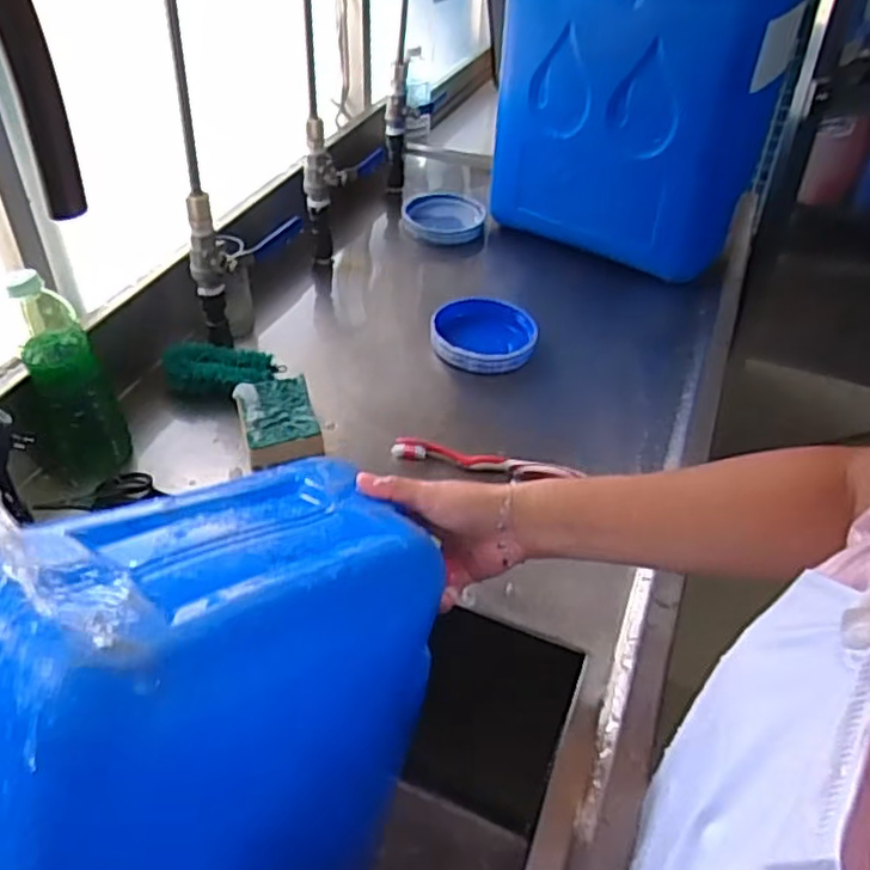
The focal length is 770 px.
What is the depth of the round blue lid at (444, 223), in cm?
116.6
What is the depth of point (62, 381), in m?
0.706
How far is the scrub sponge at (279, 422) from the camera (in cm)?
80.2
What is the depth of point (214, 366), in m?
0.838
